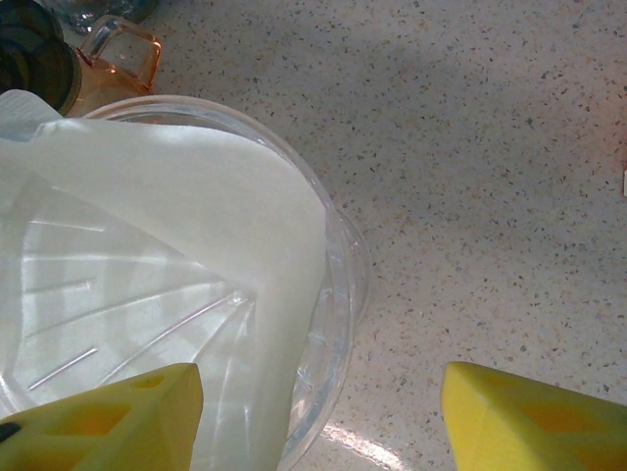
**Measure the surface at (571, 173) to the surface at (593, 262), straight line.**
About 57 millimeters.

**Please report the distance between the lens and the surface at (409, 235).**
About 253 millimeters.

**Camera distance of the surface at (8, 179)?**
About 100 millimeters.

